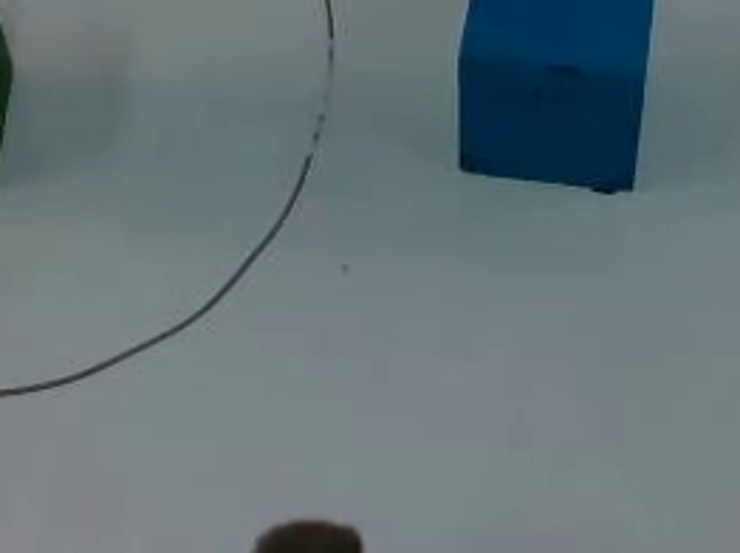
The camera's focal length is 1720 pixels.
depth at the blue cube @ (555, 55): 43.5 cm.
